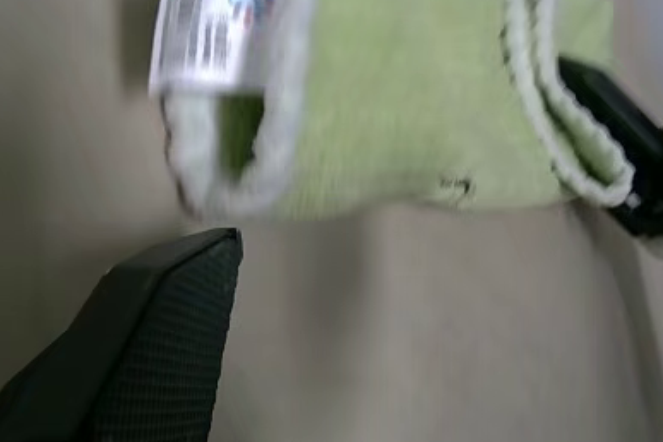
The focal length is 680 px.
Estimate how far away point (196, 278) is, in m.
0.08
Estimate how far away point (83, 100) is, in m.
0.12
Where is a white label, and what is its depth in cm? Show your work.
Pixel: (208, 14)
Edges: (158, 10), (262, 15)
Apparent size = sqrt((262 - 158)^2 + (15 - 10)^2) = 104 px
Real size ≈ 1.9 cm
Depth = focal length * real size / apparent size = 680 * 1.9 / 104 = 12.4 cm
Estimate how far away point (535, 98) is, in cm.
29.1
